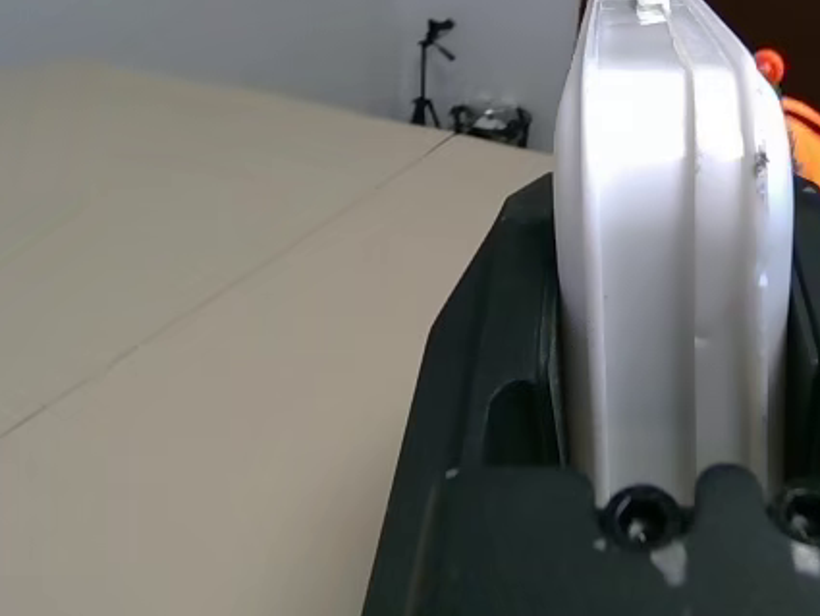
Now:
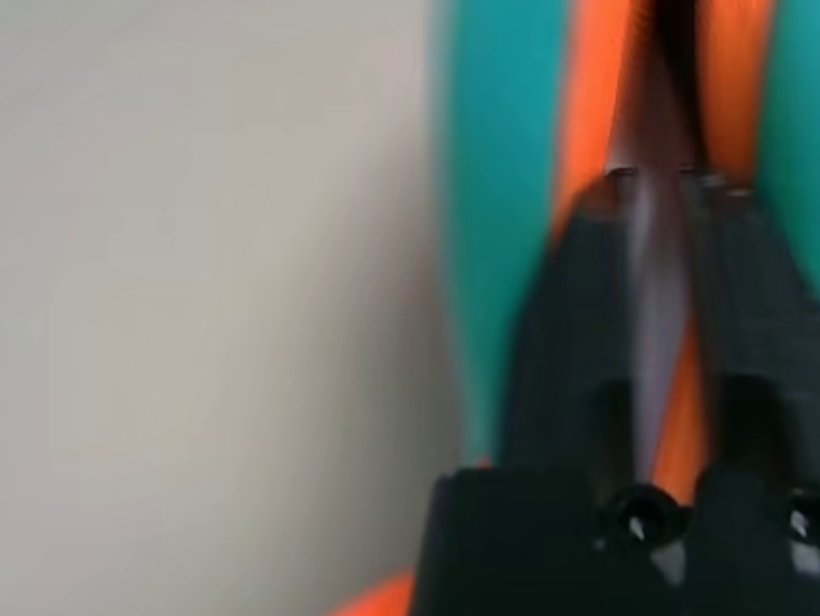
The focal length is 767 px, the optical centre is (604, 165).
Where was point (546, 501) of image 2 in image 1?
on the gripper
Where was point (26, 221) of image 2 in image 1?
[234, 368]
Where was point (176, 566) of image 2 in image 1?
[338, 596]
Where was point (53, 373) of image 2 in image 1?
[254, 467]
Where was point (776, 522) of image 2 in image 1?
on the gripper
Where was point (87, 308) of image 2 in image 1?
[276, 428]
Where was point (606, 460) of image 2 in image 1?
on the gripper
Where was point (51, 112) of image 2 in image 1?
[248, 298]
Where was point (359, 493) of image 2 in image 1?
hidden
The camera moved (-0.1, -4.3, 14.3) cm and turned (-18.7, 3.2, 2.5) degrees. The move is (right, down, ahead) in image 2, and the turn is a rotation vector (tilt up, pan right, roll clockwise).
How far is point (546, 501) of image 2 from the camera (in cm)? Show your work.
In image 1: it moves with the camera, so can't triangulate
Depth by eye ≈ 6.3 cm
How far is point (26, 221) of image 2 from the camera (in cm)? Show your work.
In image 1: (234, 368)
Lens distortion: too large to triangulate
Depth by eye ≈ 32.7 cm
